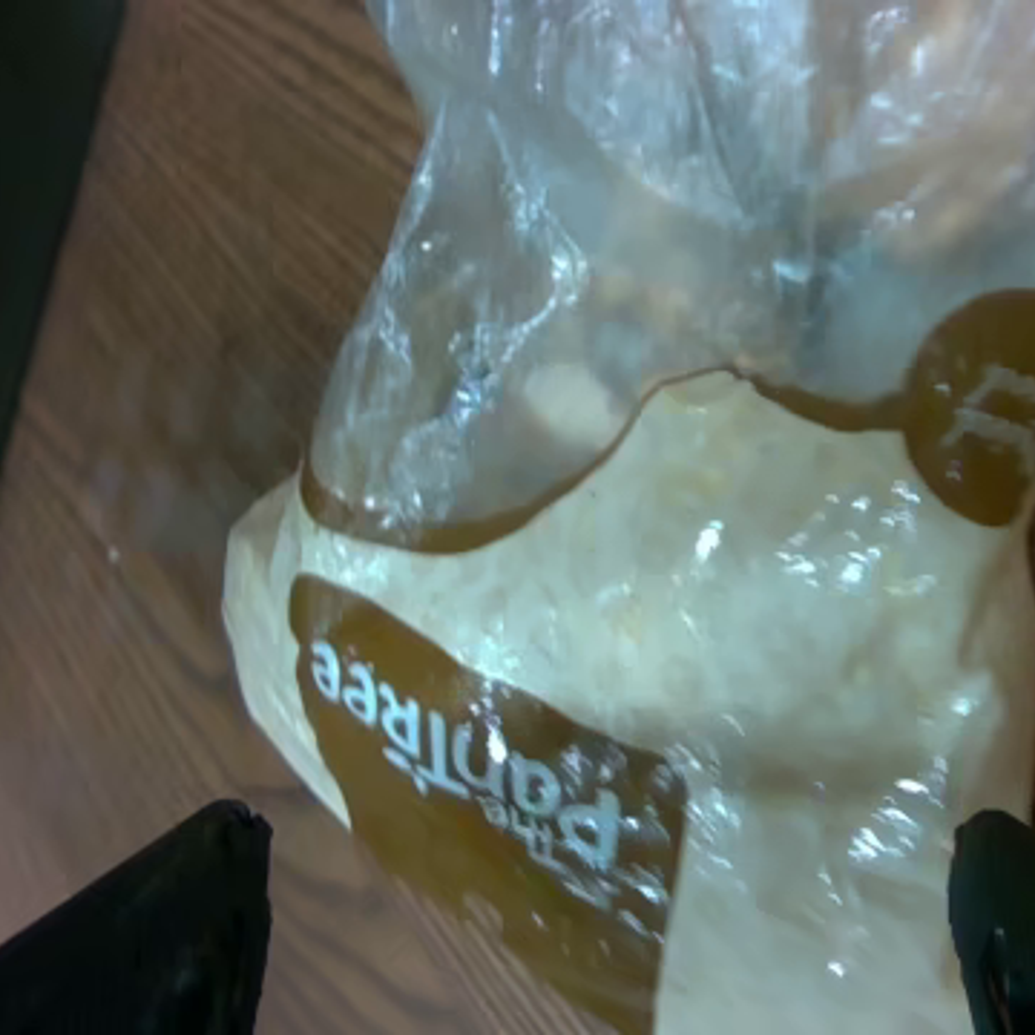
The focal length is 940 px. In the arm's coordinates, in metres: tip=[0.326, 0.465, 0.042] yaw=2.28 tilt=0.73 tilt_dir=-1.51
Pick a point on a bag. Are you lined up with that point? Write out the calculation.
Bag: pixel (766, 470)
Spot straight below the gripper: (722, 808)
Offset right in the image ≈ 0.008 m
Offset up in the image ≈ 0.040 m
Image right, in the arm's axes = (cos(yaw), sin(yaw)) = (cos(2.28), sin(2.28)) = (-0.651, 0.759)
Image up, in the arm's axes = (-sin(yaw), cos(yaw)) = (-0.759, -0.651)
Move = offset right · image right + offset up · image up = 0.008 · (-0.651, 0.759) + 0.040 · (-0.759, -0.651) = (-0.036, -0.020) m
Goal = tip + move = (0.326, 0.465) + (-0.036, -0.020) = (0.290, 0.445) m
Distance to move = √((-0.036)² + (-0.020)²) = 0.041 m
Lined up (within 0.02 m)? 0.041 ≥ 0.02, so no
